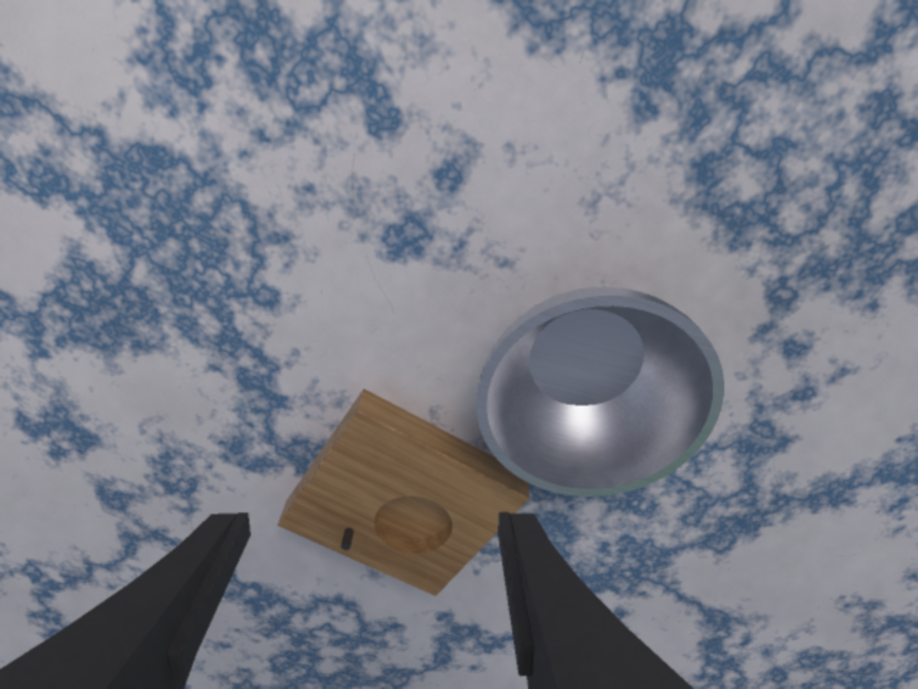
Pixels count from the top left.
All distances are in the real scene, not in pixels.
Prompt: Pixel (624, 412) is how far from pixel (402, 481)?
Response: 4.6 in

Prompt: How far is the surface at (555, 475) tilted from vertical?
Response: 10 degrees

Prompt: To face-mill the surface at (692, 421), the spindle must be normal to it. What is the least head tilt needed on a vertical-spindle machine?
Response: 77 degrees

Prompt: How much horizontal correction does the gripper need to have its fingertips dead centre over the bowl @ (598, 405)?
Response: 4.1 in

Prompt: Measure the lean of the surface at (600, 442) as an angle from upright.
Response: 35 degrees

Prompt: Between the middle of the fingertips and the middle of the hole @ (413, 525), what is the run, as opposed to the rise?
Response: 7.0 in

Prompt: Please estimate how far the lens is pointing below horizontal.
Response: 60 degrees

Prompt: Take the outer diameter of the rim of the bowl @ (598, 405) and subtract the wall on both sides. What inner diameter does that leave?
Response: 3.7 in

